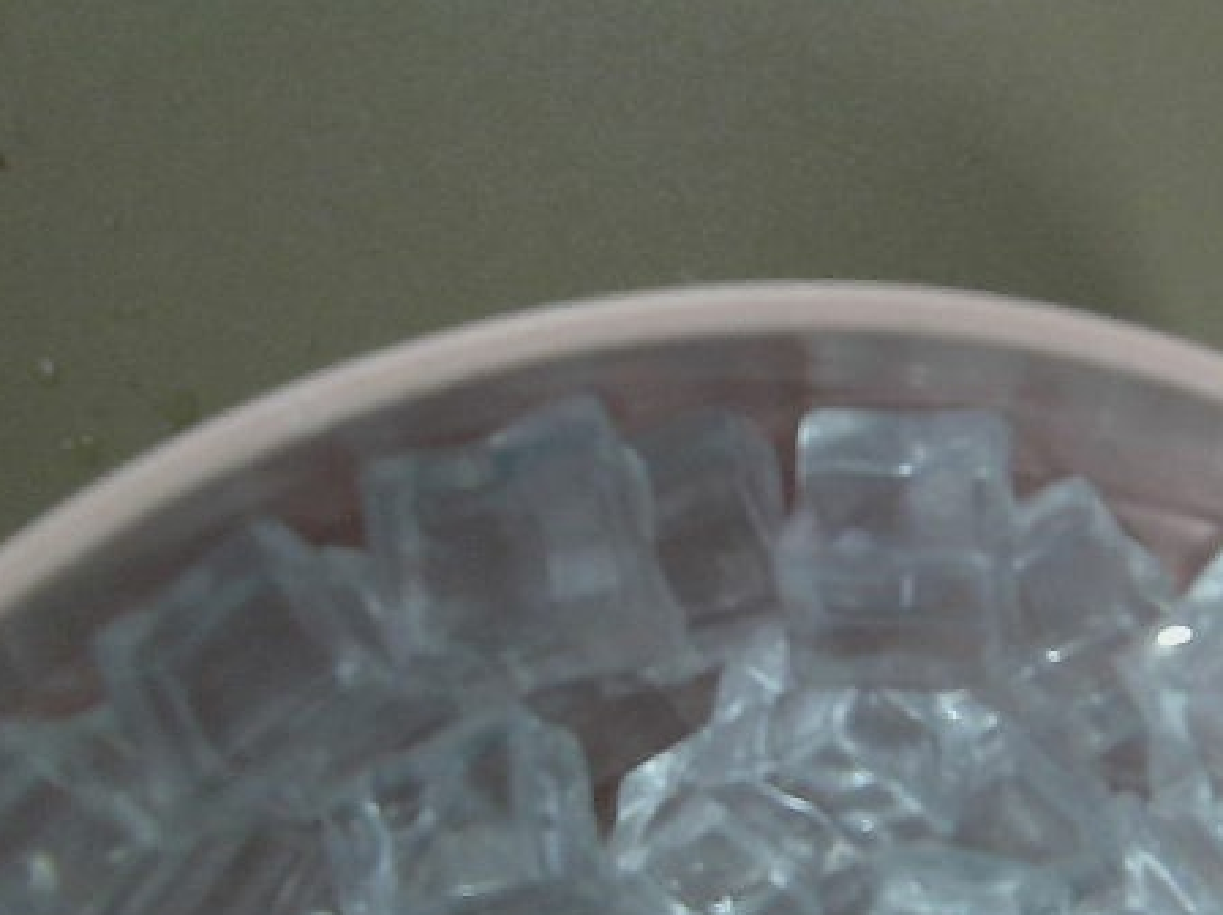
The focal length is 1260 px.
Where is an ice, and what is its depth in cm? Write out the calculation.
Pixel: (892, 556)
Opposite edges: (891, 684), (897, 412)
Apparent size = √((897 - 891)² + (684 - 412)²) = 272 px
Actual size ≈ 3.0 cm
Distance = focal length × actual size / apparent size = 1260 × 3.0 / 272 = 13.9 cm
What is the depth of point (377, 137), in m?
0.178
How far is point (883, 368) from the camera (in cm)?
11.0
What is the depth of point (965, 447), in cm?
12.7
